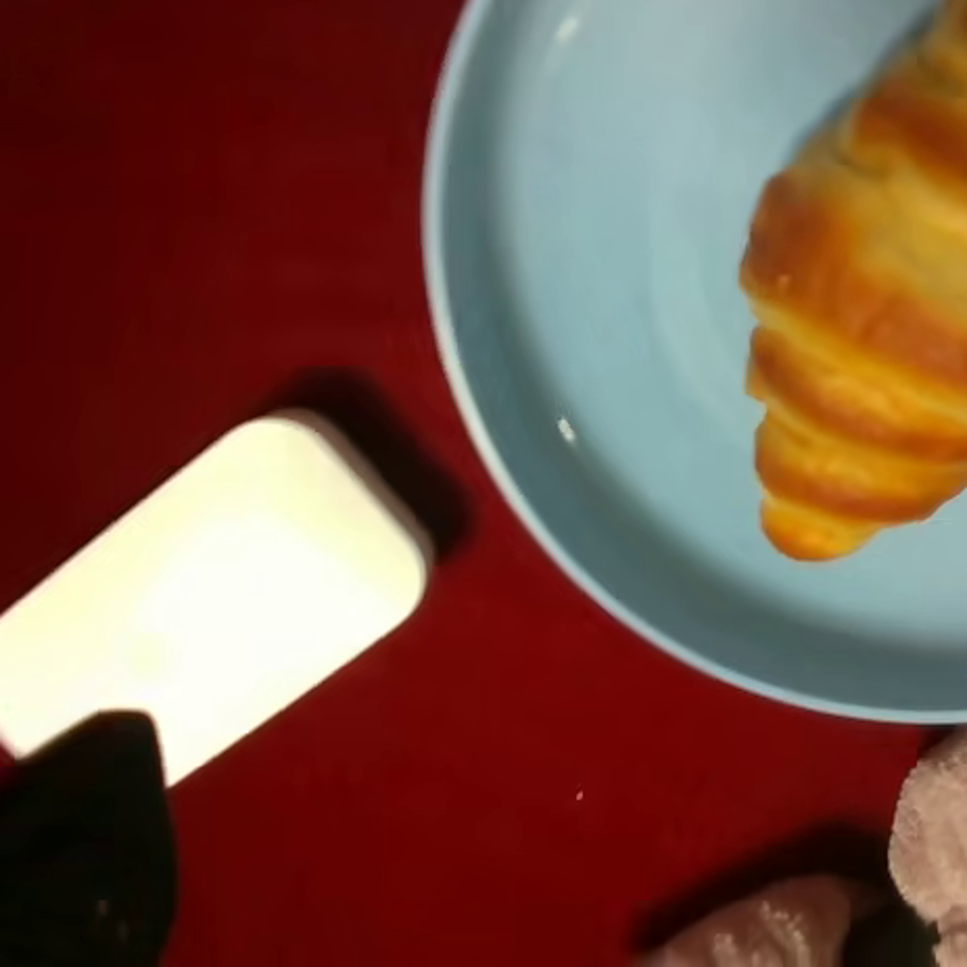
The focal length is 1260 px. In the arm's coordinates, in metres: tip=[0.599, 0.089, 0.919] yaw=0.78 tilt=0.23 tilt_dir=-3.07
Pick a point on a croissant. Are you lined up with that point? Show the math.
Croissant: at (945, 257)
Spot straight below the gripper: (794, 448)
Offset right in the image ≈ 0.027 m
Offset up in the image ≈ 0.040 m
Image right, in the arm's axes = (cos(yaw), sin(yaw)) = (cos(0.78), sin(0.78)) = (0.711, 0.703)
Image up, in the arm's axes = (-sin(yaw), cos(yaw)) = (-0.703, 0.711)
Move = offset right · image right + offset up · image up = 0.027 · (0.711, 0.703) + 0.040 · (-0.703, 0.711) = (-0.009, 0.047) m
Goal = tip + move = (0.599, 0.089) + (-0.009, 0.047) = (0.590, 0.136) m
Length of the move = √((-0.009)² + 0.047²) = 0.048 m
Lined up (within 0.02 m)? 0.048 ≥ 0.02, so no
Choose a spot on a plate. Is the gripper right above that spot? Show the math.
Plate: at (623, 101)
Spot straight below the gripper: (794, 448)
Offset right in the image ≈ -0.041 m
Offset up in the image ≈ 0.069 m
Image right, in the arm's axes = (cos(yaw), sin(yaw)) = (cos(0.78), sin(0.78)) = (0.711, 0.703)
Image up, in the arm's axes = (-sin(yaw), cos(yaw)) = (-0.703, 0.711)
Move = offset right · image right + offset up · image up = -0.041 · (0.711, 0.703) + 0.069 · (-0.703, 0.711) = (-0.078, 0.020) m
Goal = tip + move = (0.599, 0.089) + (-0.078, 0.020) = (0.521, 0.109) m
Length of the move = √((-0.078)² + 0.020²) = 0.081 m
Lined up (within 0.02 m)? 0.081 ≥ 0.02, so no
